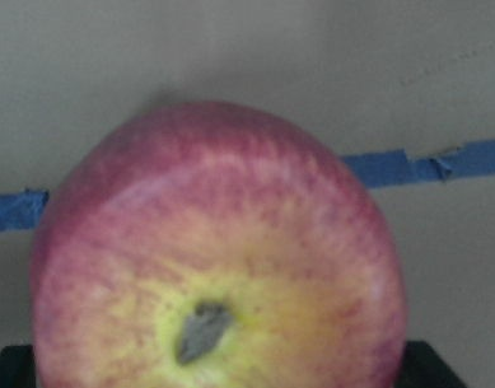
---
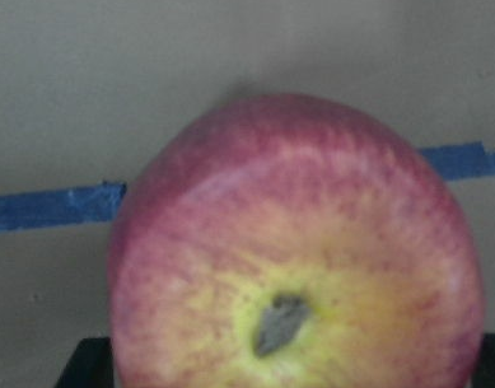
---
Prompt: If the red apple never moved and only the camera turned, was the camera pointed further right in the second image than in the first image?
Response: no

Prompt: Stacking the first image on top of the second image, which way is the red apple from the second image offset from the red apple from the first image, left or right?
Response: right

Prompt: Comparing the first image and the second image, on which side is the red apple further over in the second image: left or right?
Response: right

